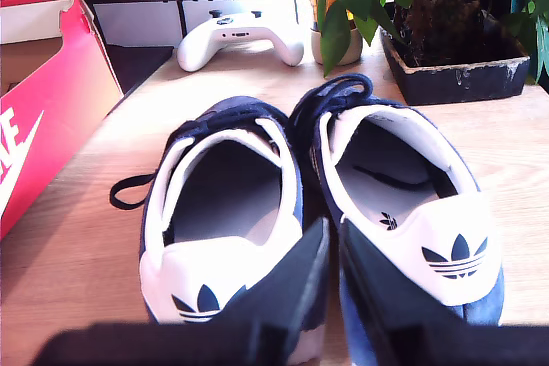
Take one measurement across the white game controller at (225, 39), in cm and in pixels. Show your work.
Actual span ~ 14.7 cm
Edges: (181, 42), (301, 35)
Apparent span = sqrt((301 - 181)**2 + (42 - 35)**2) = 120 px
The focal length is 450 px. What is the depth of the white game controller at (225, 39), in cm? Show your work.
Depth = focal length * actual span / apparent span = 450 * 14.7 / 120 = 55.1 cm
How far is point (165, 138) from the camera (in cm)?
43.1
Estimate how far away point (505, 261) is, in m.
0.280
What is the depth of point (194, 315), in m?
0.169
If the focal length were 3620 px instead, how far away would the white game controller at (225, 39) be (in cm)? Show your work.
Depth = focal length * actual span / apparent span = 3620 * 14.7 / 120 = 443.4 cm
